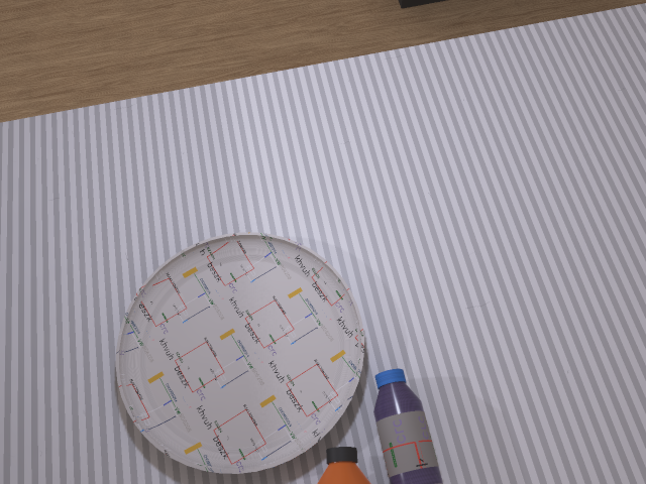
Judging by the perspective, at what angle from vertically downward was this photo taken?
26°.

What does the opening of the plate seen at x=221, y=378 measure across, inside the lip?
258 millimeters.

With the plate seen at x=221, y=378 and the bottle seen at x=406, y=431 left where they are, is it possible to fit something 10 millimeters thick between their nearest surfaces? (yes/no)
Yes.

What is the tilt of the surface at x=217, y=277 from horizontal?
0°.

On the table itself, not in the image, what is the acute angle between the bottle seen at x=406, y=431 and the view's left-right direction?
79°.

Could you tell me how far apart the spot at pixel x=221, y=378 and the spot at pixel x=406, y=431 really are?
204 millimeters.

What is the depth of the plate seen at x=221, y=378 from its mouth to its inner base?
19 millimeters.

